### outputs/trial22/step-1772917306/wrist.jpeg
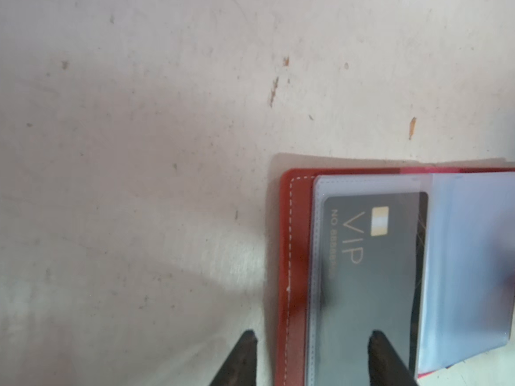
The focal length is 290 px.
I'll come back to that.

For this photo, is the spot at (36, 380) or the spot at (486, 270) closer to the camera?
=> The spot at (36, 380) is closer to the camera.
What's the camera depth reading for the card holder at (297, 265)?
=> Somewhere near 10.8 cm.
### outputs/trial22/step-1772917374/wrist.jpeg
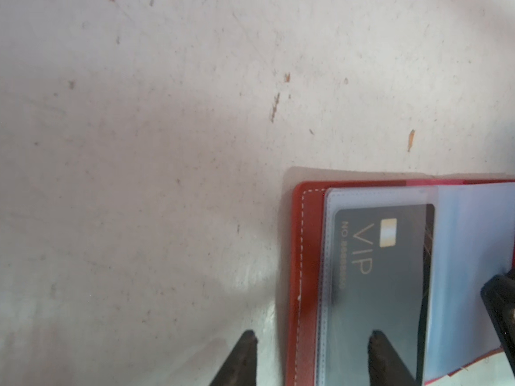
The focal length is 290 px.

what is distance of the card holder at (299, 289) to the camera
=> That's 10.8 cm.
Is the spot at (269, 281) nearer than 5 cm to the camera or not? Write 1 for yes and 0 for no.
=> 0
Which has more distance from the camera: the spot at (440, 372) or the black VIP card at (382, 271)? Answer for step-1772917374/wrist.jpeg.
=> That's the spot at (440, 372).
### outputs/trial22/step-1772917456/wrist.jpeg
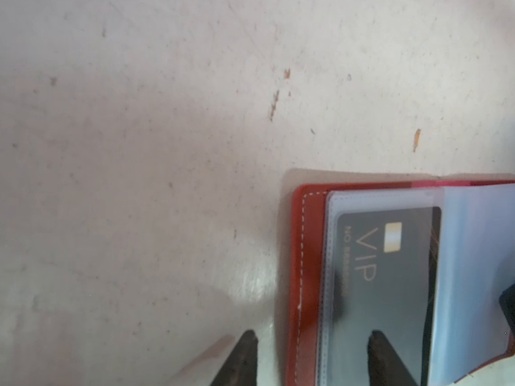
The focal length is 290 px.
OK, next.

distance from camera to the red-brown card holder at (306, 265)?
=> 10.1 cm from the camera.
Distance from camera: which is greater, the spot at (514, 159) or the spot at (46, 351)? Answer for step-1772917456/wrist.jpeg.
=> It's the spot at (514, 159).
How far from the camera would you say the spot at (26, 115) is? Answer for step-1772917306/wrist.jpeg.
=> Roughly 8.6 cm.
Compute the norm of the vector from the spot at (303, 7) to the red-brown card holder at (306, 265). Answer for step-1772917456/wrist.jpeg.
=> My estimate is 8.3 cm.
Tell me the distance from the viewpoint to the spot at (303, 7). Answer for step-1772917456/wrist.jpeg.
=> About 9.7 cm from the camera.
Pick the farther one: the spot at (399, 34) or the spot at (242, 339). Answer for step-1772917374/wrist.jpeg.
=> The spot at (399, 34), I'd say.
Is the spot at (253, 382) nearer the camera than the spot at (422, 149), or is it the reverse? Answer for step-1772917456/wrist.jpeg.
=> The spot at (253, 382) is in front.
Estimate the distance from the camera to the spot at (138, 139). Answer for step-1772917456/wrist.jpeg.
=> 9.0 cm from the camera.
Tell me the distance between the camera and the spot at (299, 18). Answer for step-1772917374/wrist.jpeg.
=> Somewhere near 10.3 cm.
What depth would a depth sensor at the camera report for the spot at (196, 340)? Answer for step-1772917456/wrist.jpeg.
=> Somewhere near 10.4 cm.
